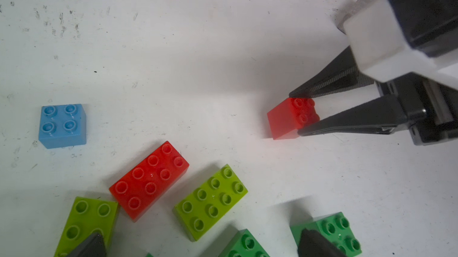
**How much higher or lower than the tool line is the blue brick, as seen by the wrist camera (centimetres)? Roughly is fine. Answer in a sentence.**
In the eye-in-hand camera, the up/down gap between the gripper's aim and the blue brick is 1 cm up.

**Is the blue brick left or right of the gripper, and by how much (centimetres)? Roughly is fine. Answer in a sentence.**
Relative to the jaws, the side-to-side position of the blue brick is 12 cm left.

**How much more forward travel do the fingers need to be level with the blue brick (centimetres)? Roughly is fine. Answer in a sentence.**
Along the tool axis, the blue brick sits beyond the tool tip by 10 cm.

